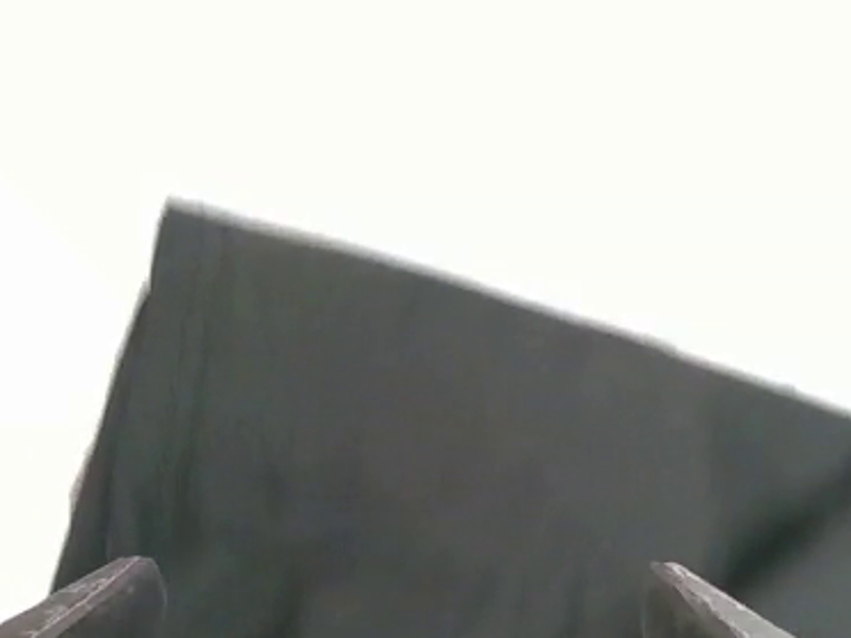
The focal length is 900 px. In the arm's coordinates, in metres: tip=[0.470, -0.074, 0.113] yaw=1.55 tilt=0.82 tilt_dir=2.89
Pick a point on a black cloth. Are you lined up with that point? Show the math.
Black cloth: pixel (406, 485)
Going straight down, the gripper lands at: (328, 507)
Error right in the picture ~ 0.022 m
Error up in the picture ~ 0.005 m
Picture right, in the arm's axes = (cos(yaw), sin(yaw)) = (cos(1.55), sin(1.55)) = (0.021, 1.000)
Picture up, in the arm's axes = (-sin(yaw), cos(yaw)) = (-1.000, 0.021)
Move = error right * picture right + error up * picture up = 0.022 * (0.021, 1.000) + 0.005 * (-1.000, 0.021) = (-0.005, 0.022) m
Goal = tip + move = (0.470, -0.074) + (-0.005, 0.022) = (0.465, -0.052) m
Length of the move = sqrt((-0.005)**2 + 0.022**2) = 0.023 m
Lined up (within 0.02 m)? 0.023 >= 0.02, so no
